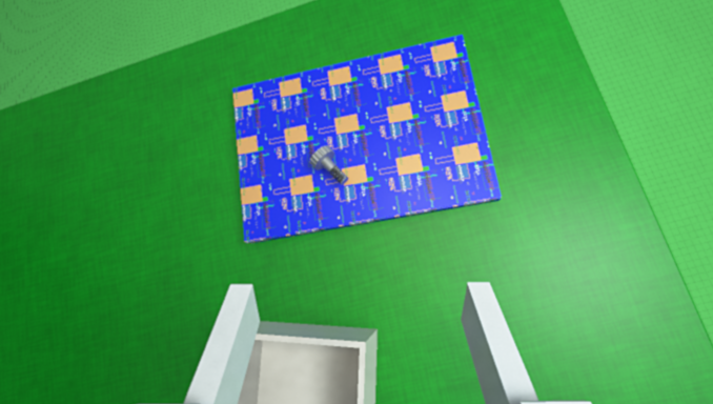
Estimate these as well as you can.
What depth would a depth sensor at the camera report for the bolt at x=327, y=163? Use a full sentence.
Along the camera's viewing axis, the bolt at x=327, y=163 is 34.3 centimeters out.
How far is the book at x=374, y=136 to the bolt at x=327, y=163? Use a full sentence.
The vector from the book at x=374, y=136 to the bolt at x=327, y=163 has a length of 5.3 centimeters.
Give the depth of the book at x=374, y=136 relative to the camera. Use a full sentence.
By my estimate, the book at x=374, y=136 is 35.7 centimeters from the camera.
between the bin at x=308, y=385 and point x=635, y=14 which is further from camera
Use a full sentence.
In terms of distance to the camera, between the bin at x=308, y=385 and point x=635, y=14 the larger belongs to point x=635, y=14.
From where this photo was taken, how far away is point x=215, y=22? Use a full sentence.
Looking through the camera, point x=215, y=22 is about 123.2 centimeters away.
